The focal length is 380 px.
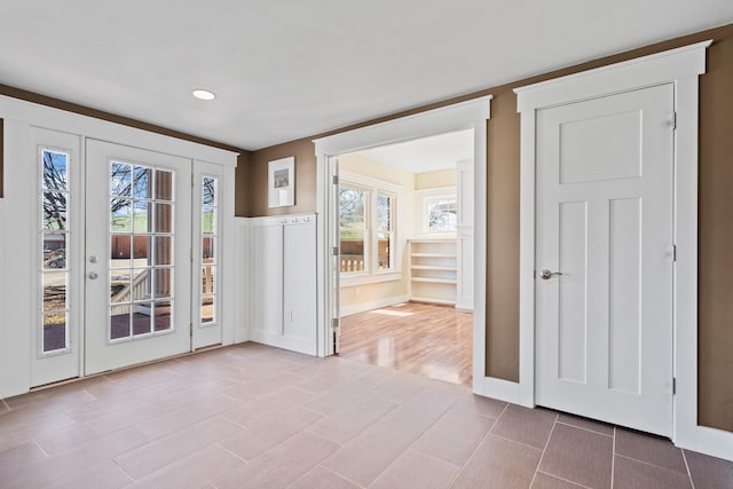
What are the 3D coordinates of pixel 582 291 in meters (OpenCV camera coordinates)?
(1.43, 0.31, 2.49)

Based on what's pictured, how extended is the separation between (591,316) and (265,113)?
304cm

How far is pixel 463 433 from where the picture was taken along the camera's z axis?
7.55ft

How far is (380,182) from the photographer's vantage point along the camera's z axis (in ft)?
21.6

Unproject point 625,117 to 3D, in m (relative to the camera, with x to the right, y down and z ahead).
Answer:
(1.61, -0.79, 2.33)

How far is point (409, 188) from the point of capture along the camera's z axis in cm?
743

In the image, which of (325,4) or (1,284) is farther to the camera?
(1,284)

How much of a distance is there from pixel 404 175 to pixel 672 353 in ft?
18.3

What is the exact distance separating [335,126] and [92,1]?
2159 mm

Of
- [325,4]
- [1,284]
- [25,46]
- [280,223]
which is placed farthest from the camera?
[280,223]

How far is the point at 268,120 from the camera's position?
3.55 metres

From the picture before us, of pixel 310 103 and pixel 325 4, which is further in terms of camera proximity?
pixel 310 103

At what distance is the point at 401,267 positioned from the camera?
24.0ft

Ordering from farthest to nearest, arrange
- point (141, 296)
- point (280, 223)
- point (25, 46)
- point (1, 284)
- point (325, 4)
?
point (280, 223), point (141, 296), point (1, 284), point (25, 46), point (325, 4)

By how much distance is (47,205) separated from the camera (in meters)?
3.04

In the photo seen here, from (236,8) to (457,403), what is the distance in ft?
9.22

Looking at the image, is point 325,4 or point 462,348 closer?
point 325,4

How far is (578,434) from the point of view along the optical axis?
2283 mm

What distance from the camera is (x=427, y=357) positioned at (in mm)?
3838

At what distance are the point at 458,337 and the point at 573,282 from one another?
2336mm

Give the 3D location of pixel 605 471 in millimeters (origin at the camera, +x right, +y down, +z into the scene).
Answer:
(1215, 1154, 1912)

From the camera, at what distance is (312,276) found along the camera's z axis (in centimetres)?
397

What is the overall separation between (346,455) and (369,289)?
451 centimetres
